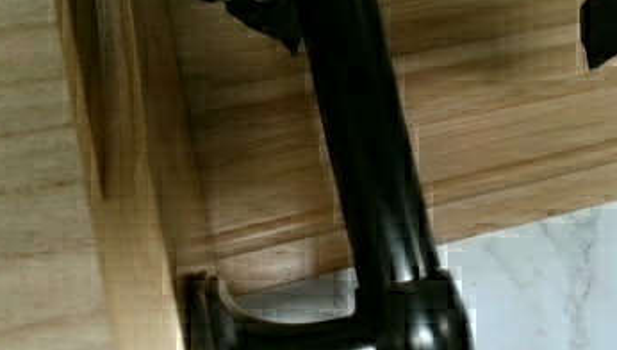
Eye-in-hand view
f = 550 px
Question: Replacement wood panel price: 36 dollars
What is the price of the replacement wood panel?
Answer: The replacement wood panel costs 36 dollars.

Question: How far away does the point at <391, 270> sit from the point where this was shot? A rough figure will do. Say it as you would aloud.
Answer: One hundred twenty-six millimetres

Question: Could you estimate how far the point at <594, 95> is from the camera? A rough figure will do. Say it as you would aloud.
Answer: Two hundred twenty-one millimetres

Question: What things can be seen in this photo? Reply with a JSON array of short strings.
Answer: ["shiny black tube", "curved black piece", "wooden surfaces", "white marble-patterned surface", "dark shapes at the top edge"]

Question: Camera distance of the bar at <362, 158>? A rough figure will do. Say it as you would aloud.
Answer: One hundred twenty-nine millimetres

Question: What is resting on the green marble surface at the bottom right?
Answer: The marble is white, not green.

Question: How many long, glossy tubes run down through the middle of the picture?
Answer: There is one long, glossy tube.

Question: From where this photo was taken, how far away is the point at <273, 283>? A rough figure will do. Say it as you would aloud.
Answer: Two hundred five millimetres

